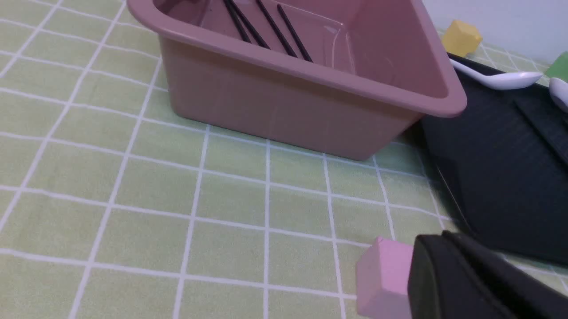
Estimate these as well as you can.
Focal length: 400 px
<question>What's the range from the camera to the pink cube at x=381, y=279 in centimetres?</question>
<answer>22.6 cm</answer>
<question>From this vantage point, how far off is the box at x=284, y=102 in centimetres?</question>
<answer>27.5 cm</answer>
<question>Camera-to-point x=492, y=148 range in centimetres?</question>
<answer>40.9 cm</answer>
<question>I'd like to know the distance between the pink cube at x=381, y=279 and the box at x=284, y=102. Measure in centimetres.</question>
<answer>13.0 cm</answer>
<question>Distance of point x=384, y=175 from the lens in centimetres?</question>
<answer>33.4 cm</answer>
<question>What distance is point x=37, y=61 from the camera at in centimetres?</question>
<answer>29.7 cm</answer>
